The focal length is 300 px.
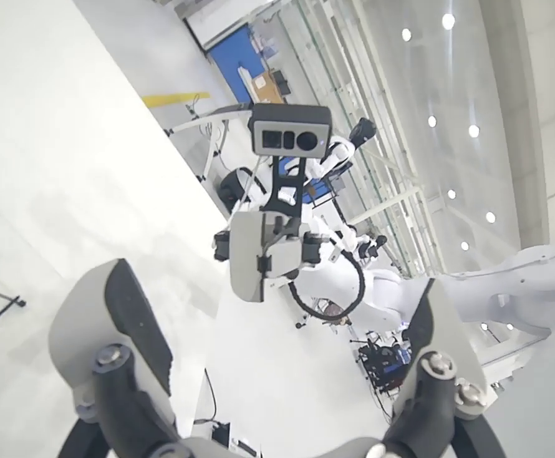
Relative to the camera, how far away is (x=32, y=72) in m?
0.360

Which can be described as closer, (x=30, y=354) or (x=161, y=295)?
(x=30, y=354)

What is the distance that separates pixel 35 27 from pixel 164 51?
11.611 feet

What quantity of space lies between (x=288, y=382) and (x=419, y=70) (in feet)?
17.866

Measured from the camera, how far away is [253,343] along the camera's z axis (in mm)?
1921

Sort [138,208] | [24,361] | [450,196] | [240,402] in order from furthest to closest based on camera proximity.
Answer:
[450,196], [240,402], [138,208], [24,361]

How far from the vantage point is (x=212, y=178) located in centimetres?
279.2

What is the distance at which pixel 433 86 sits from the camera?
16.917ft

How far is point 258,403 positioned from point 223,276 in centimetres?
134.9

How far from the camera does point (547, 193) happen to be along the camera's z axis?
4237mm

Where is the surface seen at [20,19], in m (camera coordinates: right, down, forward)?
(-0.327, -0.267, 0.385)

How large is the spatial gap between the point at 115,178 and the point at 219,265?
0.237 metres

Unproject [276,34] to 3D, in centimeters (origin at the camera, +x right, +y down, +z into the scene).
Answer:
(-2.2, -337.5, 552.2)

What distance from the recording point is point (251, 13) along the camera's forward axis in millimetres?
4768

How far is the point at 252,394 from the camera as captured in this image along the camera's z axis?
1.565 metres

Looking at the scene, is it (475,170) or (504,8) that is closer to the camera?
(504,8)

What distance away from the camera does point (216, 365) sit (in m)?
1.440

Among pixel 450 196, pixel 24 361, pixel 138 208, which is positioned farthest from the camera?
pixel 450 196

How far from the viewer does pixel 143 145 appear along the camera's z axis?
533 millimetres

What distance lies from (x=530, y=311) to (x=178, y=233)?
0.553 metres

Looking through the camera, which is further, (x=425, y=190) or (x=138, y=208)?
(x=425, y=190)

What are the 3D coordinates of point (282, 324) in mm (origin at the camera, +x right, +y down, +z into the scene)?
(51, 846, 2565)

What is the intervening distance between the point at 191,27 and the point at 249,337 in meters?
4.875
